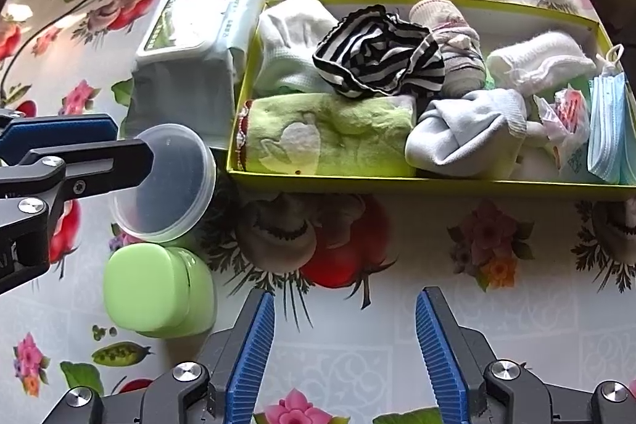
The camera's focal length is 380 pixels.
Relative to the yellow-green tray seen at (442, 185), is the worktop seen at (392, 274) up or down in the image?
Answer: down
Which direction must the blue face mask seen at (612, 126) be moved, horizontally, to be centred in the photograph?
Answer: left
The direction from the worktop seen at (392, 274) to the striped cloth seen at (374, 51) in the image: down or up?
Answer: up
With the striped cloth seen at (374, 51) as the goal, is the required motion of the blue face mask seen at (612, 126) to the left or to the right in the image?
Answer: left
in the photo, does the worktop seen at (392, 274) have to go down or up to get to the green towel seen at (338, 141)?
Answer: up
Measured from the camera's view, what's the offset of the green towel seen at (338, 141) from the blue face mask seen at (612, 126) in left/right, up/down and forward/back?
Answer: left: 17.8 centimetres, down: 1.2 centimetres, forward: 2.9 centimetres
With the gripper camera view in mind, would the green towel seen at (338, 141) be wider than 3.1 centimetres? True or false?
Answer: true
